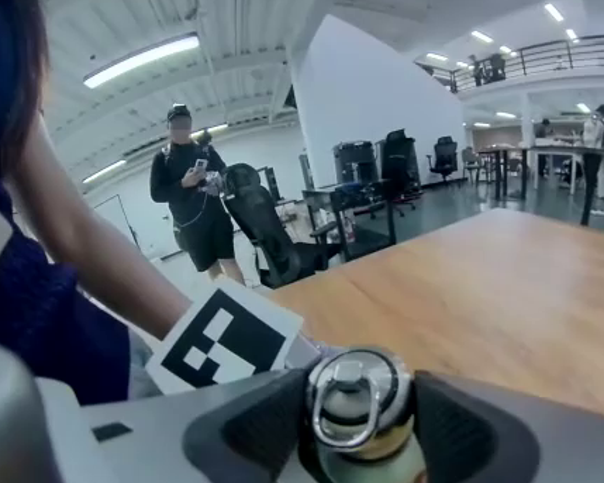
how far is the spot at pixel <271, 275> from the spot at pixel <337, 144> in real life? The segment joining the spot at pixel <337, 144> and the spot at pixel <271, 275> has a length of 6.7 feet.
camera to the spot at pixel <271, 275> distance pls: The distance from the camera to the spot at pixel <271, 275> is 4.3 feet.
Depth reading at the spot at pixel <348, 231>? As far as I can tell, the spot at pixel <348, 231> is 5.8 feet from the camera.
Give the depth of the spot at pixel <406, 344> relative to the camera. The depth at the spot at pixel <406, 344> is 0.8 feet.
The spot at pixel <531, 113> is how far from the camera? The distance between the lens and the spot at pixel <531, 113> is 7.6 feet.
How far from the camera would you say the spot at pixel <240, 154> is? In this image, the depth of the spot at pixel <240, 154> is roughly 13.0 feet.
